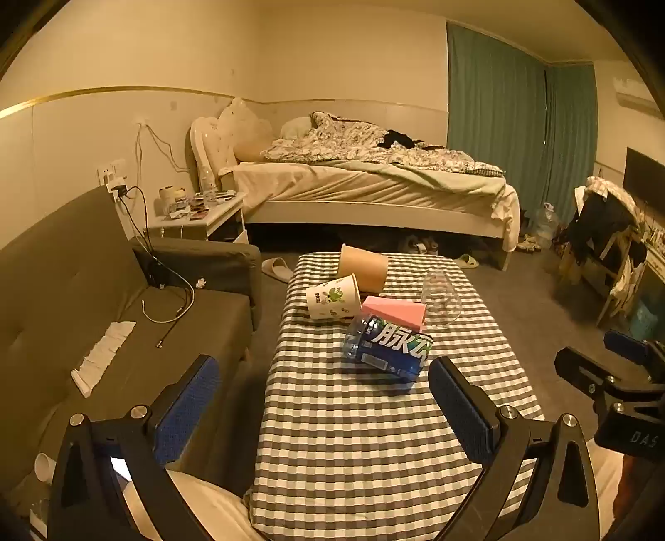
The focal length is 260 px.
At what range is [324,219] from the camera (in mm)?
1461

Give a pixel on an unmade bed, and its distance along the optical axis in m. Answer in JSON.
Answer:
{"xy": [366, 175], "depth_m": 1.323}

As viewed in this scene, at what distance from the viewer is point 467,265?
1.536m

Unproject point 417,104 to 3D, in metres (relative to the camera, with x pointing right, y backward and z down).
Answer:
(1.022, -2.128, -1.978)

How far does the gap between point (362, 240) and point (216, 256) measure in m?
1.145

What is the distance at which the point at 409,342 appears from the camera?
0.297 meters

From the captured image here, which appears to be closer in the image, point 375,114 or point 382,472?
point 382,472

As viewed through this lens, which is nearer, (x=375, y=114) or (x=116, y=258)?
(x=116, y=258)

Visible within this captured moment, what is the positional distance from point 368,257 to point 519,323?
122.3 centimetres

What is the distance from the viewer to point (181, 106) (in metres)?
1.035

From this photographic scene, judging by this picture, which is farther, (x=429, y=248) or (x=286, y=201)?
(x=429, y=248)

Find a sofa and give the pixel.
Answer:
(83, 283)

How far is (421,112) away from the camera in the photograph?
2.178m

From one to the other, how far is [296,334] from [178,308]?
55.7cm

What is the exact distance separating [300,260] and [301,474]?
17.63 inches

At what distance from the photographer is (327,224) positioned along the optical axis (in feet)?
5.937

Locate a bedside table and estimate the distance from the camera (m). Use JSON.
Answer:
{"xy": [199, 217], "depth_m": 1.006}

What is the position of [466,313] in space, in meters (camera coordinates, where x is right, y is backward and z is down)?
(0.272, -0.430, 0.051)

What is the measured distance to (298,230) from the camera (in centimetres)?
182.1

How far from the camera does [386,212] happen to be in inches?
55.33
